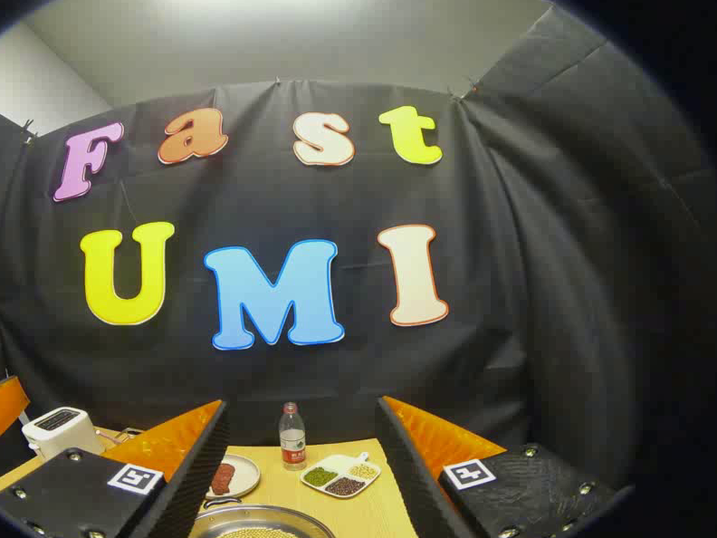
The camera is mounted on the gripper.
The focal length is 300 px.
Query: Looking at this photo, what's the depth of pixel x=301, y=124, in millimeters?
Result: 795 mm.
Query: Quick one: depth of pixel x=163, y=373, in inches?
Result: 24.1 in.
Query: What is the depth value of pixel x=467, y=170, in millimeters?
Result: 878 mm.
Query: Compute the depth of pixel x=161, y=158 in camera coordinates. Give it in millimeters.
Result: 691 mm.
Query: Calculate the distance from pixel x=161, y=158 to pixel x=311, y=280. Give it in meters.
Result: 0.641 m.
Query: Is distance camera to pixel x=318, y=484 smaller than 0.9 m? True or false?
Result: True.
